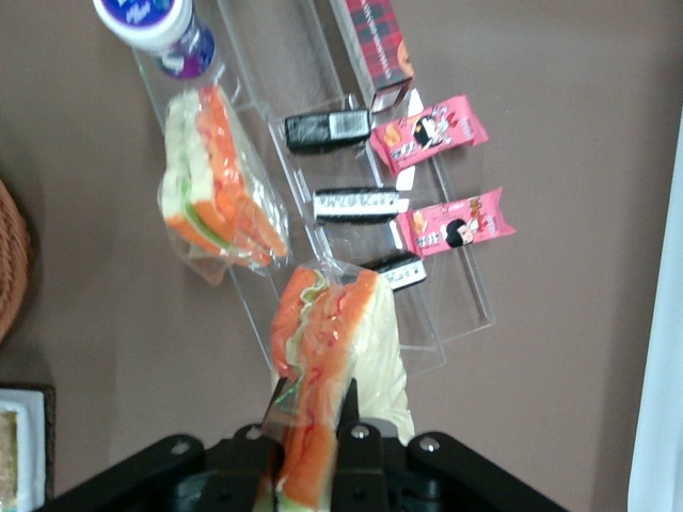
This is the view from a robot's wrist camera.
How far is pixel (65, 168) from where the picture was taken (m)? Roughly is fine. Number only. -> 0.47
Tell me if the sandwich near (319, 351) is beyond 0.2m from the camera. -> No
Quick one: pixel (512, 369) nearer the lens than pixel (186, 104)? -> No
